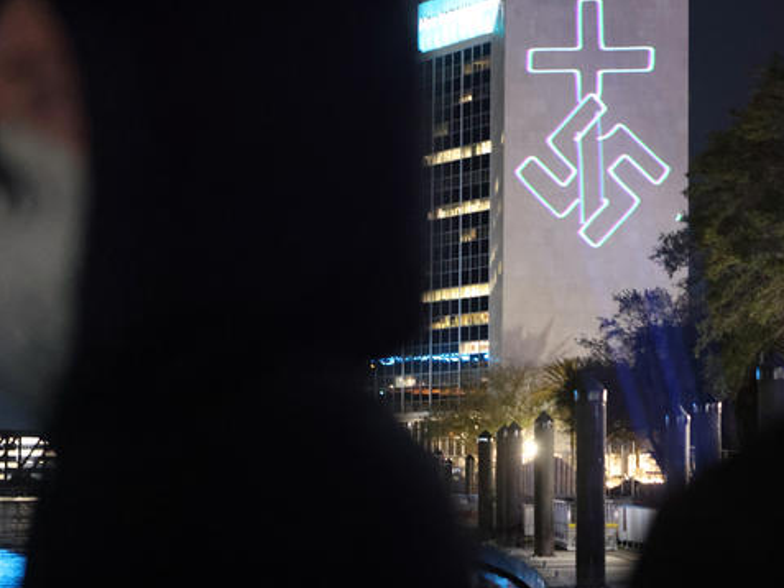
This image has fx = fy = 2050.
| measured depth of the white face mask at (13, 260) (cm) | 111.1 |
